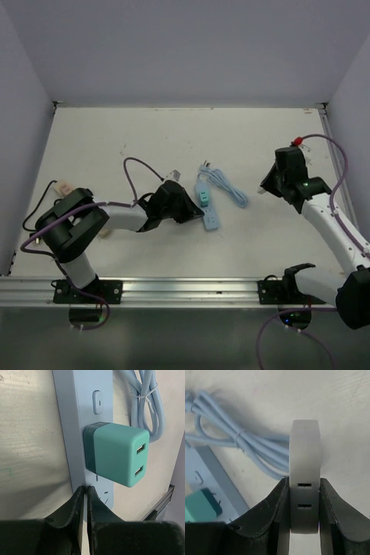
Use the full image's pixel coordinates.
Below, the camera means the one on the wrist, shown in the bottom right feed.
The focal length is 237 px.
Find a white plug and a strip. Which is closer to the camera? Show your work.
White plug: pixel (305, 458), depth ≈ 12.5 cm
Strip: pixel (209, 476), depth ≈ 30.2 cm
Compare the depths: 12.5 < 30.2
Answer: white plug
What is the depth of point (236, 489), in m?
0.325
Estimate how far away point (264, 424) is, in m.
0.294
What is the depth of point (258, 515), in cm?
8.7
